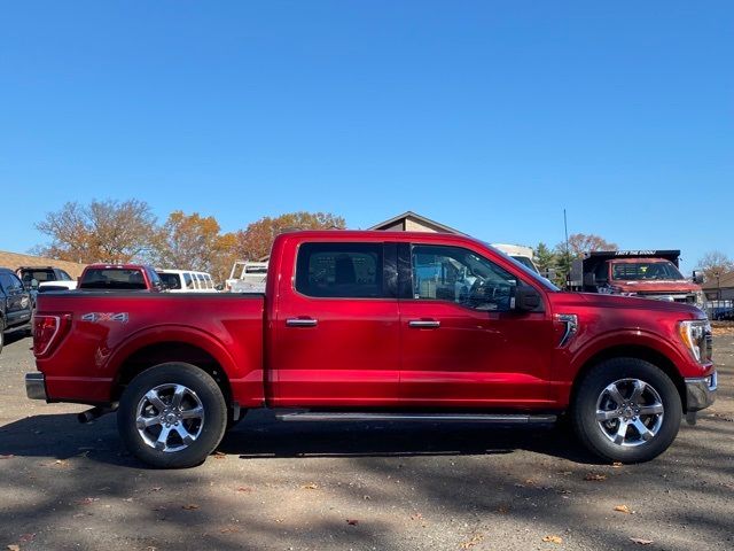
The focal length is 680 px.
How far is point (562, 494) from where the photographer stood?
16.3 feet

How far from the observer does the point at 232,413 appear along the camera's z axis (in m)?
6.00

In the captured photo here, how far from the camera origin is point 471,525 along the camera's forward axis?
14.4ft

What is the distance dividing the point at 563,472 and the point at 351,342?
6.67 feet

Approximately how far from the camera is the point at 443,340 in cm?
564

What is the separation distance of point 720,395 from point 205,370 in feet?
21.9

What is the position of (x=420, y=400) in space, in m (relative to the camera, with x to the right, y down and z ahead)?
(0.45, 1.04, 5.66)

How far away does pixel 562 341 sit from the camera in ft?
18.5

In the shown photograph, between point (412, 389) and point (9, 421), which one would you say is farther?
point (9, 421)

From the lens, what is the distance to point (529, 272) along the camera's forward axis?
19.2ft

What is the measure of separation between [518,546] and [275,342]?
255cm

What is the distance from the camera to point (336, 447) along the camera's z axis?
6.40 metres

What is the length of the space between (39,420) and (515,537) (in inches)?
231

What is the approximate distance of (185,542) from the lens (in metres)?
4.16

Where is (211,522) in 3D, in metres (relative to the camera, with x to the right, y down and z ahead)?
(-1.03, 1.64, 4.48)

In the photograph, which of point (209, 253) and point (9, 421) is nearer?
point (9, 421)

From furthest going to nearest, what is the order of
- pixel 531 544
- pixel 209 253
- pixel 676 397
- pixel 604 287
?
1. pixel 209 253
2. pixel 604 287
3. pixel 676 397
4. pixel 531 544

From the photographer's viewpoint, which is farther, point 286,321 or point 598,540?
point 286,321

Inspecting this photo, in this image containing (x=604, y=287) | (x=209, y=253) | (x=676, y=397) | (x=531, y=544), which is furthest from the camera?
(x=209, y=253)

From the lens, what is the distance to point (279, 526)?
14.5ft

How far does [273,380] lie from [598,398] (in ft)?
8.90

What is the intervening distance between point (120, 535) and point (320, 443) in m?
2.52

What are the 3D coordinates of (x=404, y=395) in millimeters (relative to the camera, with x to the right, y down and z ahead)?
(311, 1001, 5648)
